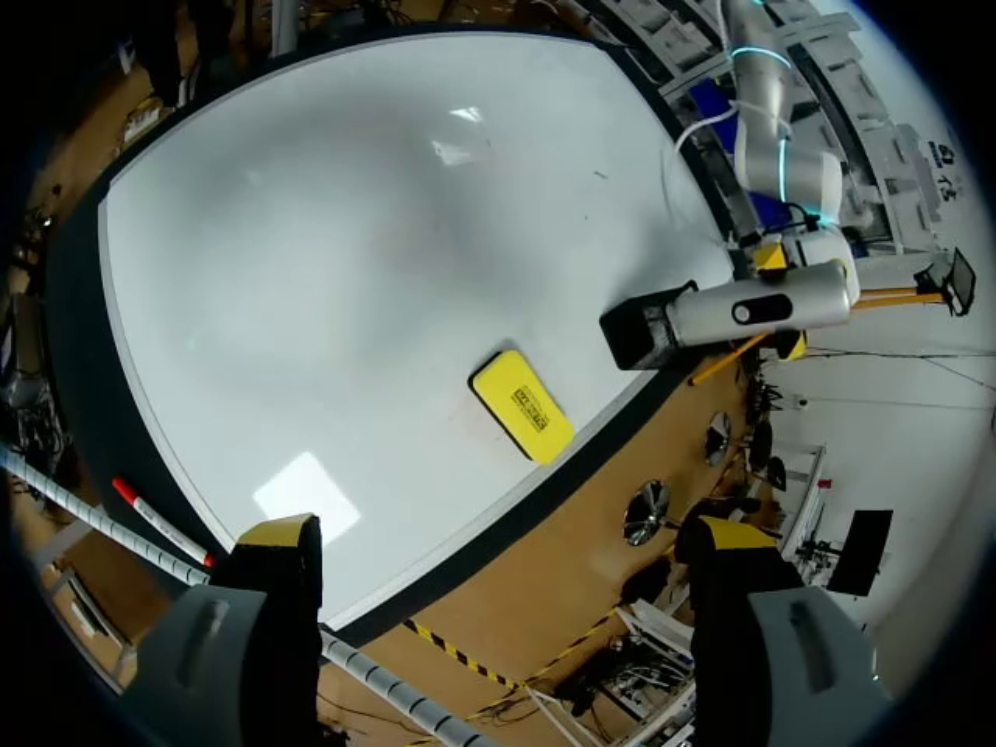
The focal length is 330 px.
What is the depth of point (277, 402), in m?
0.224
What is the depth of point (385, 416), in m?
0.265
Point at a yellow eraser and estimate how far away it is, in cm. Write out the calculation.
Pixel: (506, 385)
Edge pixels: (503, 424), (546, 390)
Span in pixels = √((546 - 503)² + (424 - 390)²) = 55 px
Real span ≈ 5.0 cm
Depth = focal length × real span / span in pixels = 330 × 5.0 / 55 = 30.0 cm
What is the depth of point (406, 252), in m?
0.269
